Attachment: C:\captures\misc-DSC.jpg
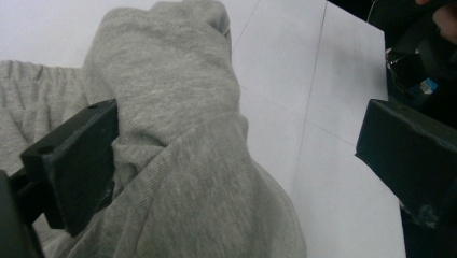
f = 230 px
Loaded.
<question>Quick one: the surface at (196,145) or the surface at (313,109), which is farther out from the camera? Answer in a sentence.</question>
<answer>The surface at (313,109) is further away.</answer>
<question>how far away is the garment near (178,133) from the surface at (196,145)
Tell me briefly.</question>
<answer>0.8 centimeters</answer>
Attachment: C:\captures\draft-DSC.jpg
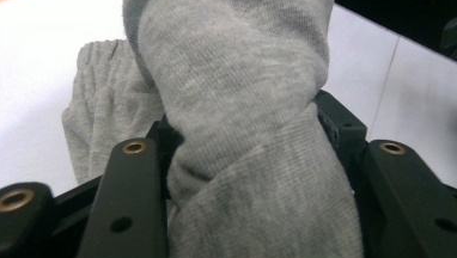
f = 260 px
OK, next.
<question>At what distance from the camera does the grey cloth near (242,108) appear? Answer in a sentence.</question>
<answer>The depth is 7.3 centimeters.</answer>
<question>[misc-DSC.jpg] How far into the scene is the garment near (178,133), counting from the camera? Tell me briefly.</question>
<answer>Close to 8.2 centimeters.</answer>
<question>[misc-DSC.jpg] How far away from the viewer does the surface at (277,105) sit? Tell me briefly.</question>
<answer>About 22.0 centimeters.</answer>
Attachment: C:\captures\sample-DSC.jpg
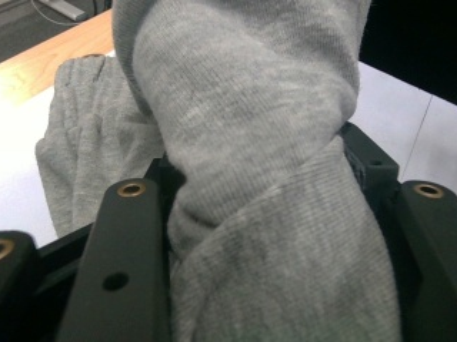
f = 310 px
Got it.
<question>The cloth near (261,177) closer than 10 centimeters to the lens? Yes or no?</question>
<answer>Yes</answer>
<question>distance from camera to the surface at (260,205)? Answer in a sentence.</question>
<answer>Its depth is about 6.4 centimeters.</answer>
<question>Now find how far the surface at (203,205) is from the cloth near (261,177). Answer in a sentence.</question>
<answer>They're about 1.5 centimeters apart.</answer>
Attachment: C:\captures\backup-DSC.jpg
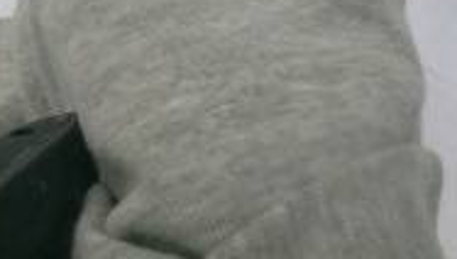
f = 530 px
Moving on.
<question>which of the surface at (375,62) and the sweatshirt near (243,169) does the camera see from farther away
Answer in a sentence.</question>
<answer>The surface at (375,62) lies farther out.</answer>
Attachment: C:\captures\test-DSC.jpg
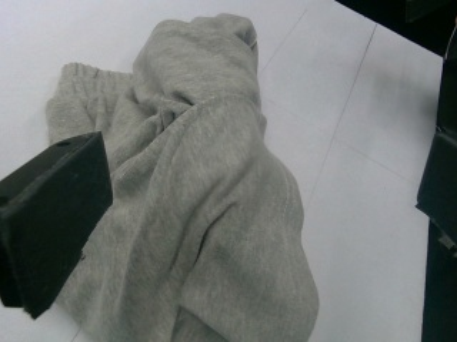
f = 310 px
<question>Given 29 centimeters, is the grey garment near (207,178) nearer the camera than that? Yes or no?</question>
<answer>Yes</answer>
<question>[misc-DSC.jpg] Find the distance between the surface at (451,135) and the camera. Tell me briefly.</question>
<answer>Depth: 6.5 centimeters.</answer>
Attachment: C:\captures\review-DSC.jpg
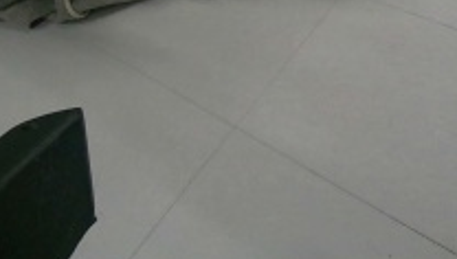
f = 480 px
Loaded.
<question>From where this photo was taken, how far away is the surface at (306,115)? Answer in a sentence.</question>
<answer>The depth is 20.2 centimeters.</answer>
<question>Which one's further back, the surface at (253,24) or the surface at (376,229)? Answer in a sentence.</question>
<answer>That's the surface at (253,24).</answer>
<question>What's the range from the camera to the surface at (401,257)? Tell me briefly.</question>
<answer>Maybe 16.4 centimeters.</answer>
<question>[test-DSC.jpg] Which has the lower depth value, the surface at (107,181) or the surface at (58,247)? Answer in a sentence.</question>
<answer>The surface at (58,247) is closest.</answer>
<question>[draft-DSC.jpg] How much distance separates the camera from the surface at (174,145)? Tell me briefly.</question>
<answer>Roughly 8.7 centimeters from the viewpoint.</answer>
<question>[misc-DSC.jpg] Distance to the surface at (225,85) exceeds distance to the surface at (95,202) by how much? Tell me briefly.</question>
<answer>By about 4.4 centimeters.</answer>
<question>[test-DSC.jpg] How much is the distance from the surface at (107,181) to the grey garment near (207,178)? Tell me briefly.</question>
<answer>6.2 centimeters</answer>
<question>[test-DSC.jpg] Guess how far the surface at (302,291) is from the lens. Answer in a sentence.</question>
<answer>That's 15.8 centimeters.</answer>
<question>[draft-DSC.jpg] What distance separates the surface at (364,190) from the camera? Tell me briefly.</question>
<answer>Somewhere near 7.4 centimeters.</answer>
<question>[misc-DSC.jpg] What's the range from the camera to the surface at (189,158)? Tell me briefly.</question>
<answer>About 8.0 centimeters.</answer>
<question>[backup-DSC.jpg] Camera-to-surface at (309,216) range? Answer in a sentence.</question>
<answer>Its depth is about 6.7 centimeters.</answer>
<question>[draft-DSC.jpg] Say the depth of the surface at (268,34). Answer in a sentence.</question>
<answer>It's roughly 8.7 centimeters from the lens.</answer>
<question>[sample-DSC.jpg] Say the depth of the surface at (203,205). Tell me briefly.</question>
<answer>Somewhere near 7.0 centimeters.</answer>
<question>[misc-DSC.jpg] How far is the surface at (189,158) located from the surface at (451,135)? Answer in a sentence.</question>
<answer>It comes to 7.8 centimeters.</answer>
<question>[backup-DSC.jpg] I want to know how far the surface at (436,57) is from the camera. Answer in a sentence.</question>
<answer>It's 19.0 centimeters away.</answer>
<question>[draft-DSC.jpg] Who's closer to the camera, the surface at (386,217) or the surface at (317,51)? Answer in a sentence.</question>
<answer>The surface at (386,217) is in front.</answer>
